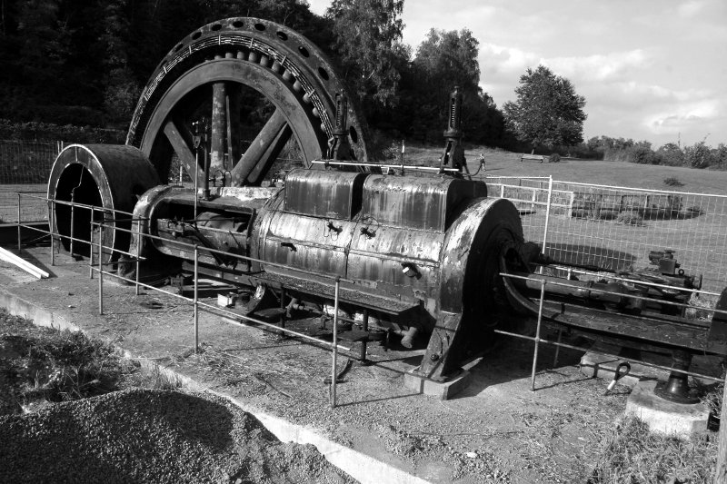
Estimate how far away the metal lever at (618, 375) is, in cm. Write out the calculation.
Edge pixels: (625, 361), (608, 394)
Real span ~ 28.2 cm
Span in the image = sqrt((625 - 608)**2 + (394 - 361)**2) = 37 px
Focal length ~ 600 px
Distance = focal length * real span / span in the image = 600 * 28.2 / 37 = 457.3 cm
